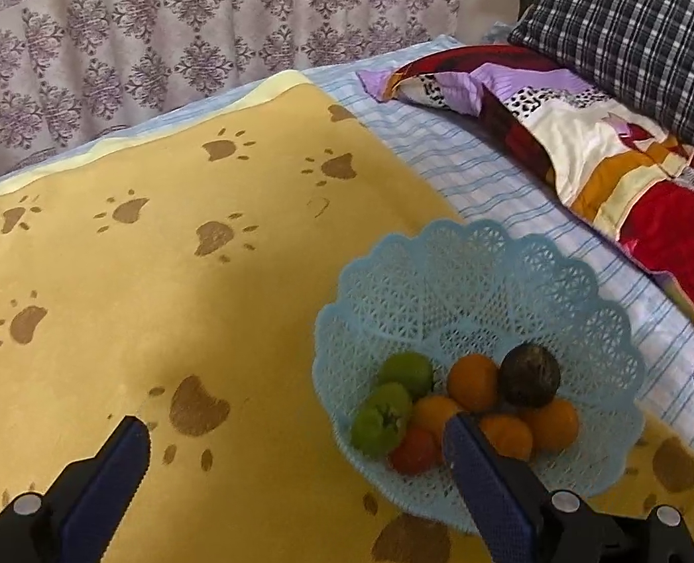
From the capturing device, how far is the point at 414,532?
194mm

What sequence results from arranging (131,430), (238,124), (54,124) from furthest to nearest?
(54,124) → (238,124) → (131,430)

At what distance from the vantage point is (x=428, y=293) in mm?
303

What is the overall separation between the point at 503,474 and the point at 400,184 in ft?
1.163

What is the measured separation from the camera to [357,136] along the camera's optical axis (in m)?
0.466

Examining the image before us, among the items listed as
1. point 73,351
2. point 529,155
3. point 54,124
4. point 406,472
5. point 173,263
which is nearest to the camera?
point 406,472

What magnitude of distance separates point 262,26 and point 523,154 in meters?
0.671

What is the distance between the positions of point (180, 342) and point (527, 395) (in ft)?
0.776

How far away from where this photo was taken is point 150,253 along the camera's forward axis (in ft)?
1.113

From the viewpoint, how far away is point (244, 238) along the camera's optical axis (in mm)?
352

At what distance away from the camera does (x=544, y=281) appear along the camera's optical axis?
0.287 m

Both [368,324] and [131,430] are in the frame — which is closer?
[131,430]

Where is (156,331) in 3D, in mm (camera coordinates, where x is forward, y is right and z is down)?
(283, -144, 37)

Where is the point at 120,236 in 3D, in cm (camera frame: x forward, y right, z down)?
(35.3, -21.9, -4.7)

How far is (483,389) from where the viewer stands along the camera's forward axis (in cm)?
23.0

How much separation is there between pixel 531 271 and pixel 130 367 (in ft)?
1.009

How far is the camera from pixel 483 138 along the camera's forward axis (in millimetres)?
512

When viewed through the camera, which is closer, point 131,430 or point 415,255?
point 131,430

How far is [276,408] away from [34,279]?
27.3 cm

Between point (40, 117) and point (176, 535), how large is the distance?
2.859 feet

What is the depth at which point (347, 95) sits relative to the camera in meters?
0.558

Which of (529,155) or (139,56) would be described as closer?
(529,155)

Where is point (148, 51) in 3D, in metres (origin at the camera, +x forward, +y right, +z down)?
(0.651, -0.379, -0.472)
